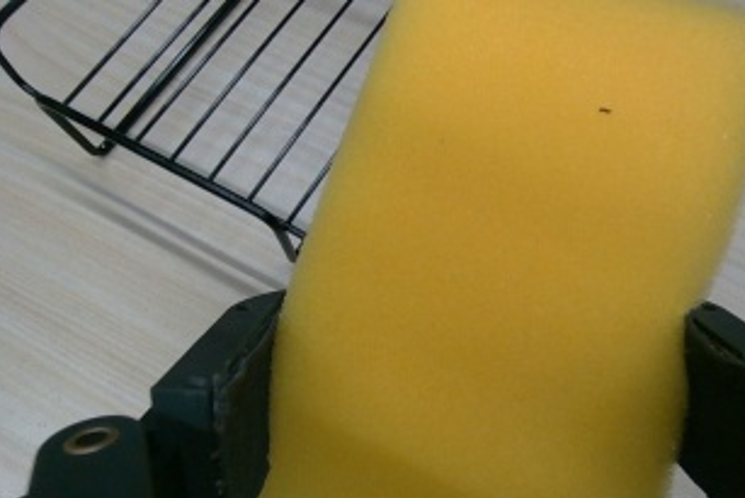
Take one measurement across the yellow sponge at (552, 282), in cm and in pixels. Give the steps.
Real size ≈ 6.2 cm
Edge pixels: (317, 223), (679, 315)
Size in pixels = sqrt((679 - 317)^2 + (315 - 223)^2) = 374 px
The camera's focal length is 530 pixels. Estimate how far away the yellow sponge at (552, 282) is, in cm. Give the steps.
Distance from the camera = focal length * real size / size in pixels = 530 * 6.2 / 374 = 8.8 cm
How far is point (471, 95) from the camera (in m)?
0.089
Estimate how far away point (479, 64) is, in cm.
9.0
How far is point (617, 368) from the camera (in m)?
0.085
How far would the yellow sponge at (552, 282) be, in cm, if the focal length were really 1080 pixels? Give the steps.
Distance from the camera = focal length * real size / size in pixels = 1080 * 6.2 / 374 = 17.9 cm
